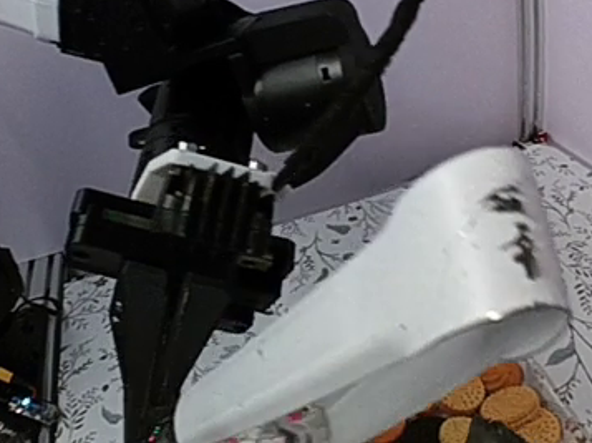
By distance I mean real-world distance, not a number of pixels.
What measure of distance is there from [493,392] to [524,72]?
1.782 feet

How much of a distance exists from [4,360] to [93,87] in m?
0.342

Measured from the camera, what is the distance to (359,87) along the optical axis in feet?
0.817

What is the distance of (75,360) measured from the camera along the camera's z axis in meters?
0.550

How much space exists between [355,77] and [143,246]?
119mm

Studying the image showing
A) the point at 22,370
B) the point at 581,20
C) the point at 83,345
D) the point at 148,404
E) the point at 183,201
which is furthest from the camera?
the point at 581,20

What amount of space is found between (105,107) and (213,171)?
1.789 ft

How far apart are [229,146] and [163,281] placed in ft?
0.270

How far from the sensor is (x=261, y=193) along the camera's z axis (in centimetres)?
17.6

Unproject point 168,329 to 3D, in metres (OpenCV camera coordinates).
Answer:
(-0.052, 0.045, 0.226)

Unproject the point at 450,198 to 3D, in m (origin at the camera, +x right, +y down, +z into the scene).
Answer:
(0.022, -0.003, 0.078)

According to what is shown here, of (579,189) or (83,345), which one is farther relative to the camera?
(579,189)

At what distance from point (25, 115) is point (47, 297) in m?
0.227

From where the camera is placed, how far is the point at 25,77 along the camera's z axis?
0.611 metres

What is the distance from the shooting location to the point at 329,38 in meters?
0.250

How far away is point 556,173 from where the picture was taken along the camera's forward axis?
71.6cm

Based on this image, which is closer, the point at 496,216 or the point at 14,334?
the point at 496,216

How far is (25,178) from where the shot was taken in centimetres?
67.1

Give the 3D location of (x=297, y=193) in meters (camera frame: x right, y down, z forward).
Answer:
(0.002, -0.039, 0.781)

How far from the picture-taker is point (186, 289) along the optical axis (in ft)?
0.741

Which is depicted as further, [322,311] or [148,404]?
[148,404]

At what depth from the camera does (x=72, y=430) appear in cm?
47.0

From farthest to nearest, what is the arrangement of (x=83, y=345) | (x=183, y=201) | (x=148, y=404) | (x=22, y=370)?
1. (x=83, y=345)
2. (x=22, y=370)
3. (x=148, y=404)
4. (x=183, y=201)
